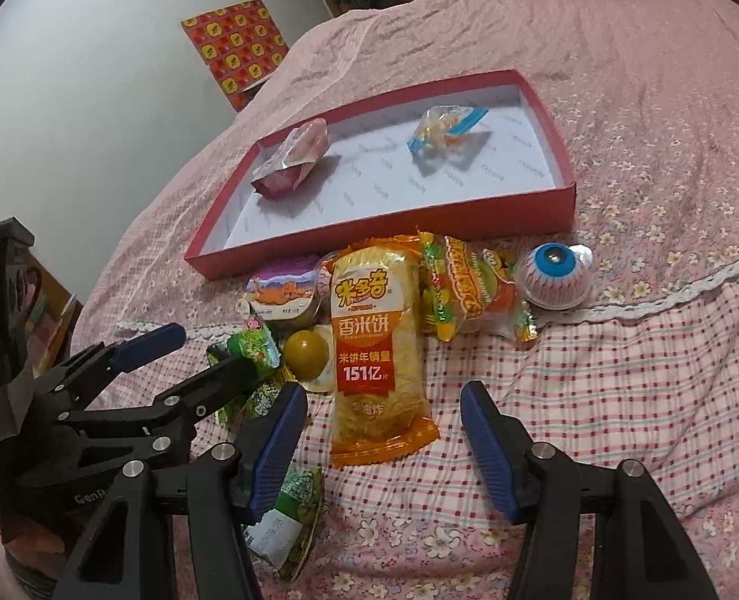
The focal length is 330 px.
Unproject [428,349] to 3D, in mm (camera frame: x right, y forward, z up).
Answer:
(27, 148, -23)

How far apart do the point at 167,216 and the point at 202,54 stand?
5.871 feet

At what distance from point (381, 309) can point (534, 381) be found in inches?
2.70

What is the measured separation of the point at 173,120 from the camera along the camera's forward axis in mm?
1306

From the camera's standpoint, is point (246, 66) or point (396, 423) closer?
point (396, 423)

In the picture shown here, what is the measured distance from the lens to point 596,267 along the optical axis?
0.129 m

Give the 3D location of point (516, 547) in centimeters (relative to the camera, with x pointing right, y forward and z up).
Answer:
(4.8, 7.7, -8.3)

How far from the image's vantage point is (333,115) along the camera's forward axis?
0.279 meters

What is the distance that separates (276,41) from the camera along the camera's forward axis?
179.2 centimetres

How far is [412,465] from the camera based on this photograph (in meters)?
0.119

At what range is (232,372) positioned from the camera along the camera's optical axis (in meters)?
0.136

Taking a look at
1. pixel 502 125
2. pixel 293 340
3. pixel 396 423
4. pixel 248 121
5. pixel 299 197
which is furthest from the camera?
pixel 248 121

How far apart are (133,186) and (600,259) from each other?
1746mm

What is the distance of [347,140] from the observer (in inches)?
11.35

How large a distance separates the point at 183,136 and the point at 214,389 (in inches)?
71.73

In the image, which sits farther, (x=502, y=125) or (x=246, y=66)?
(x=246, y=66)

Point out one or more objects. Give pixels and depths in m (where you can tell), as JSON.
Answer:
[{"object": "blue eyeball candy", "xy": [555, 277], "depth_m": 0.115}, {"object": "gummy pack", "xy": [468, 287], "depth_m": 0.121}, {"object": "pink spouted pouch", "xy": [294, 158], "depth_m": 0.236}, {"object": "clear candy bag", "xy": [445, 131]}, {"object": "red tray", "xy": [384, 227], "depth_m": 0.162}, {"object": "yellow rice-cracker pack", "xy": [371, 345], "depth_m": 0.127}]

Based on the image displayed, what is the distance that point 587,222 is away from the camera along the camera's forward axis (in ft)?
0.468
